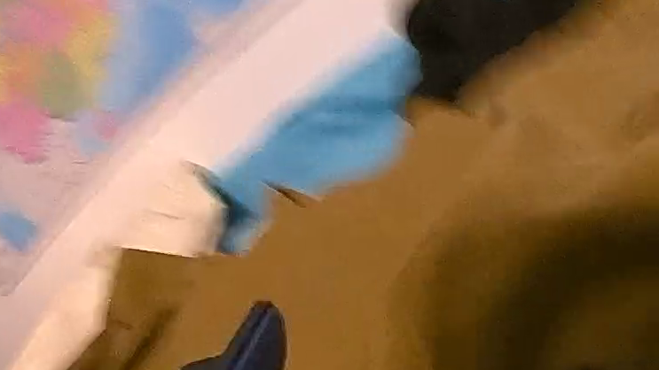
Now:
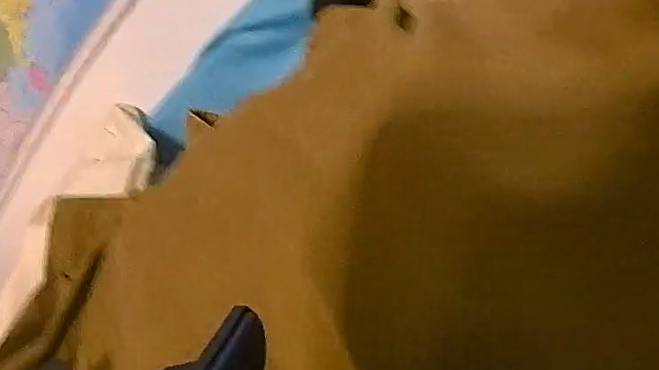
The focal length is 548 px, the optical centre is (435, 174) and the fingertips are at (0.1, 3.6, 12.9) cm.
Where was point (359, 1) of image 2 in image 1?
[449, 100]
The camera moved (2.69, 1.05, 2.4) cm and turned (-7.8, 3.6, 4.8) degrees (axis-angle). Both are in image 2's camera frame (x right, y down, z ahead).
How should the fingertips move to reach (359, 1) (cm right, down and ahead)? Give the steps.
In image 1: (449, 100)
Lens distortion: small
With the camera's turn undone = (449, 100) rotated by (7.8, -3.6, -4.8) degrees = (405, 23)
Disparity in x = 405 - 359 = 46 px
Pixels from centre = 405 - 435 = -30 px
Depth = (focal length × move right - pixels from centre × move ahead) / disparity = (548 × 2.69 - (-30) × 2.4) / 46 = (1474.12 - (-72)) / 46 = 1546.12 / 46 = 33.6 cm
Right of the camera ≈ -4.9 cm
Down from the camera ≈ -11.0 cm
Offset = (right, down, depth) - fingertips = (-4.9, -11.0, 33.6) - (0.1, 3.6, 12.9) = (-5.0, -14.6, 20.7) cm
Would closing now pinch that exact spot? no
